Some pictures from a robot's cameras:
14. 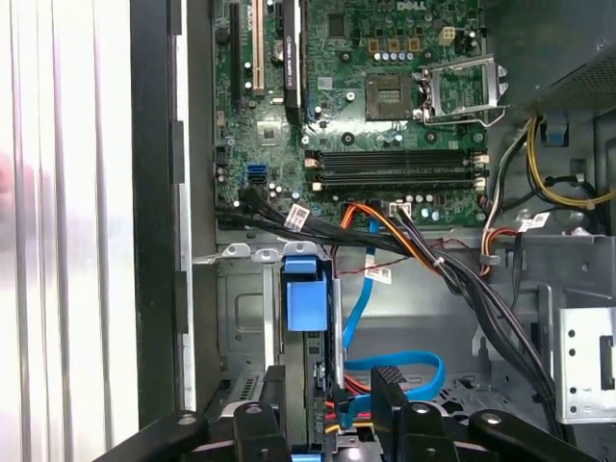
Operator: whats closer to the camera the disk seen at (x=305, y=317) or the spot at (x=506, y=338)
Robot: Looking at the disk seen at (x=305, y=317) and the spot at (x=506, y=338), the camera sits closer to the disk seen at (x=305, y=317).
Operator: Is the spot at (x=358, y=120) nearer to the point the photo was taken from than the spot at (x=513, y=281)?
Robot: no
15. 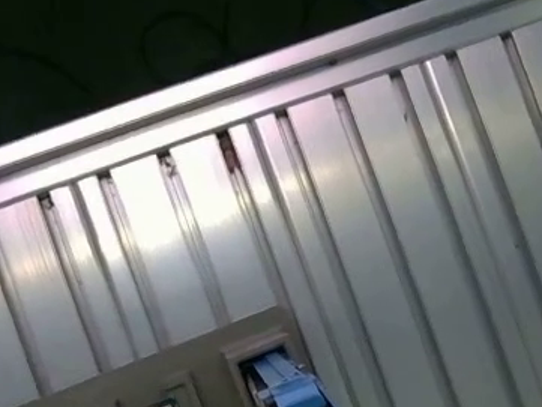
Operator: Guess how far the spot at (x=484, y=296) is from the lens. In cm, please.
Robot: The camera is separated from the spot at (x=484, y=296) by 39 cm.
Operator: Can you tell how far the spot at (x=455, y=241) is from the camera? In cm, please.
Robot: The spot at (x=455, y=241) appears at a camera distance of 40 cm.
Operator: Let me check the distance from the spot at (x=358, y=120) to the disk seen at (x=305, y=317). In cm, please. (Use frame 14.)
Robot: The spot at (x=358, y=120) and the disk seen at (x=305, y=317) are 21 cm apart.
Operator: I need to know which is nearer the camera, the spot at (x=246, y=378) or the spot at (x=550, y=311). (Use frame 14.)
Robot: Between the spot at (x=246, y=378) and the spot at (x=550, y=311), the one closer to the camera is the spot at (x=550, y=311).
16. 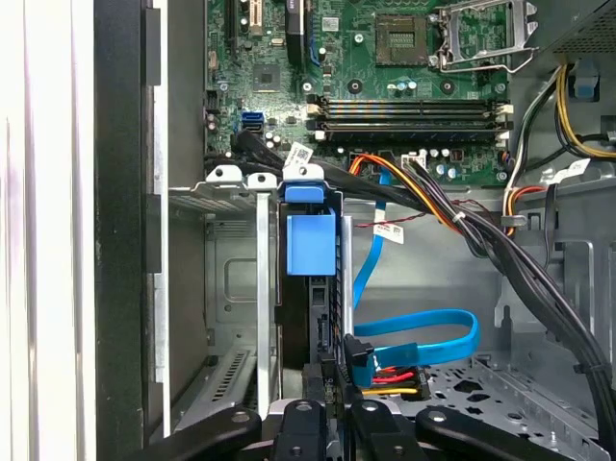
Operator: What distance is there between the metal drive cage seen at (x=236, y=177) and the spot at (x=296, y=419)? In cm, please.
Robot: In the real scene, the metal drive cage seen at (x=236, y=177) and the spot at (x=296, y=419) are separated by 10 cm, point to point.
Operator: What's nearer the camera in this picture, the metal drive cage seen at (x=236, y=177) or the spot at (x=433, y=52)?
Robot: Depth-wise, of the metal drive cage seen at (x=236, y=177) and the spot at (x=433, y=52), the nearer is the metal drive cage seen at (x=236, y=177).
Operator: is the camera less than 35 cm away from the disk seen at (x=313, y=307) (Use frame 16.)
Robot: yes
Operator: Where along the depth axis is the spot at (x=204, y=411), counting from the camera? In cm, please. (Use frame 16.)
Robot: The range from the camera to the spot at (x=204, y=411) is 20 cm.
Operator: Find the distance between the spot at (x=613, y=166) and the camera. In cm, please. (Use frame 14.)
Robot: Relative to the camera, the spot at (x=613, y=166) sits at a depth of 33 cm.
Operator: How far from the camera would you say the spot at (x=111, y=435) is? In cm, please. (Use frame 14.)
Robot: From where the picture was taken, the spot at (x=111, y=435) is about 36 cm away.
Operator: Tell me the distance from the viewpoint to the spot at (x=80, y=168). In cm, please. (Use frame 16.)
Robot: The scene depth at the spot at (x=80, y=168) is 32 cm.
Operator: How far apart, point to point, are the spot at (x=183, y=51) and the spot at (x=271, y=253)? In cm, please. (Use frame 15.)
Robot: The straight-line distance between the spot at (x=183, y=51) and the spot at (x=271, y=253) is 95 cm.
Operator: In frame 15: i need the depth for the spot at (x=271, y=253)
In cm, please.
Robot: The scene depth at the spot at (x=271, y=253) is 38 cm.
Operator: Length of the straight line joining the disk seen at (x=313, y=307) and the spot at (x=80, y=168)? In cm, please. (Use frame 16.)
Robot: Straight-line distance, the disk seen at (x=313, y=307) to the spot at (x=80, y=168): 26 cm.
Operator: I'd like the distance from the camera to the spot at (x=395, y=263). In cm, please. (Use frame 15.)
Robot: The z-distance from the camera to the spot at (x=395, y=263) is 39 cm.
